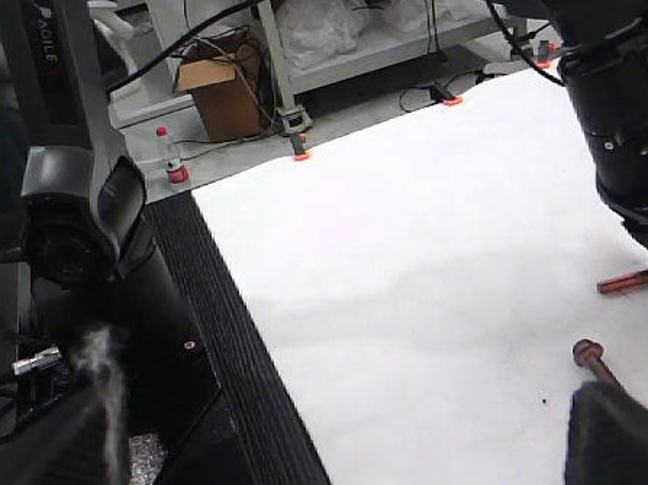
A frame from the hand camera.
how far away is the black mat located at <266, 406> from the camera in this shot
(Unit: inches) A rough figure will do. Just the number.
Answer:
20
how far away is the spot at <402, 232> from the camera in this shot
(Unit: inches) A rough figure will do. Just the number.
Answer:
27
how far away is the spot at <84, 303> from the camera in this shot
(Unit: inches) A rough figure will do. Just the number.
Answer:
20
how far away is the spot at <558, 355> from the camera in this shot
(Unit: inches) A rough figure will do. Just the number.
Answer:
20
